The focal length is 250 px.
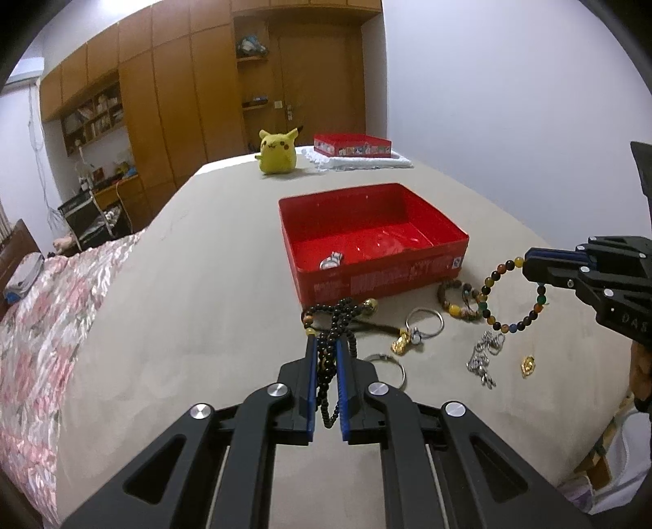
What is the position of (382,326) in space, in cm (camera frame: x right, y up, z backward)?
(6.6, -5.8, -28.0)

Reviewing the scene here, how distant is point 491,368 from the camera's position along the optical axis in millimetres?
225

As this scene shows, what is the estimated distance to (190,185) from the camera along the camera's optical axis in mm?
820

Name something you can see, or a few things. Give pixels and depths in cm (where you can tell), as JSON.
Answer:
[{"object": "bed", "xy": [195, 285], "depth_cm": 36.4}, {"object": "bracelet", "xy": [513, 296]}]

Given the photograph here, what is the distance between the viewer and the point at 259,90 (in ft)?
5.821

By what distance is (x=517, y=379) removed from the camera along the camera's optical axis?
0.206m

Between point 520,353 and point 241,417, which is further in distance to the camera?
point 520,353

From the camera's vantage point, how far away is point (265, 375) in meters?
0.244

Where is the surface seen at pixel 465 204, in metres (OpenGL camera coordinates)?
(0.364, 0.190, -0.562)

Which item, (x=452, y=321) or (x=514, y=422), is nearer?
(x=514, y=422)

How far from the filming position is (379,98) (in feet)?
6.621

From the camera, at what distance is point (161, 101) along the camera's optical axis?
1399mm

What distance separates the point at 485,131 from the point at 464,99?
0.261 m

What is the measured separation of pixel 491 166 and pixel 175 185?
2489 mm

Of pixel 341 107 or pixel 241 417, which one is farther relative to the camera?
pixel 341 107

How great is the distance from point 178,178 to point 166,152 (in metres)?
0.287

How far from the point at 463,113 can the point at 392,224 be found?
4.119 ft

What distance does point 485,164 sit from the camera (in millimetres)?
1075
